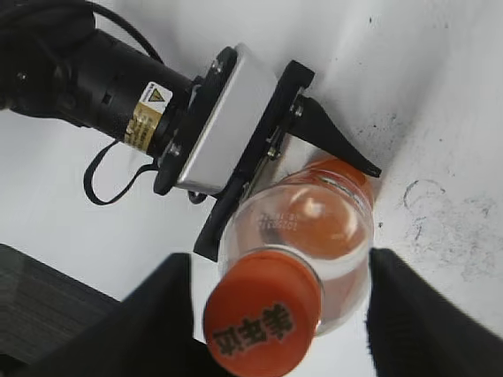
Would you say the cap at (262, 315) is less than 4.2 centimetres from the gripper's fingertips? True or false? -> true
